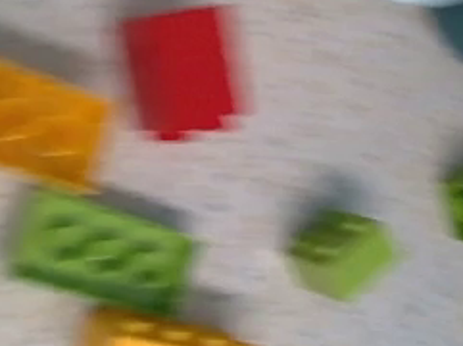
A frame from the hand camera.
**Question:** Is the green lego @ x=73, y=245 too wide for gripper fingers that max out at 2 centimetres?
a. Yes
b. No
**Answer:** a. Yes

**Question:** which way should the green lego @ x=73, y=245 move sideways to be horizontally centered in the image? select one please.
a. left
b. right
**Answer:** b. right

